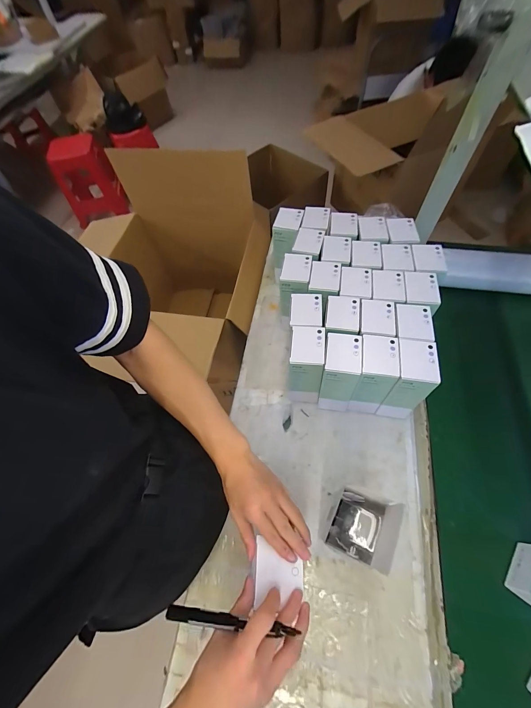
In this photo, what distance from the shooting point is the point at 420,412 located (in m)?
0.649

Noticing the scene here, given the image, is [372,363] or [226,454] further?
[372,363]

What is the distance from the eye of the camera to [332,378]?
0.531m

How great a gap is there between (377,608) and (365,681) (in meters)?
0.093

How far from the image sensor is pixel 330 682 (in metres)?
0.457

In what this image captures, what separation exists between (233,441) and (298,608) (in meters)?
0.206

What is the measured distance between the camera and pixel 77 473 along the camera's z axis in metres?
0.246

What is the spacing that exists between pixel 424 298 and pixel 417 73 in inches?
71.68

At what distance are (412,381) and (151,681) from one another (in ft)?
2.280

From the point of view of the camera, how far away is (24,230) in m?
0.220

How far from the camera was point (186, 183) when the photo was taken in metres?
0.904

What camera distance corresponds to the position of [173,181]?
92.1 cm

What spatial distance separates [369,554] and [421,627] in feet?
0.764

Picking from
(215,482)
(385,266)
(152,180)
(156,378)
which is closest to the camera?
(156,378)

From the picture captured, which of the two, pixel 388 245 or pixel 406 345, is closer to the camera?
pixel 406 345

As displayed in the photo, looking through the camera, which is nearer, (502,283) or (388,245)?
(388,245)

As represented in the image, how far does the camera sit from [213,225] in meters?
1.050

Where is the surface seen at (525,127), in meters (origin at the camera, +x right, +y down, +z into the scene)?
(0.307, -0.268, 0.339)

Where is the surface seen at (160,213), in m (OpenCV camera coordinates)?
(-0.389, -0.522, 1.064)

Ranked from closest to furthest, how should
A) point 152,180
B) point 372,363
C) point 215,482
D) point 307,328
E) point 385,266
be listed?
point 215,482 → point 372,363 → point 307,328 → point 385,266 → point 152,180

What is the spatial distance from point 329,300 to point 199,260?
2.746 ft

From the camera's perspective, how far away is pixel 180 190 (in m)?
0.941

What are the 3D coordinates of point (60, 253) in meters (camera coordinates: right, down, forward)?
(-0.179, -0.088, 0.253)
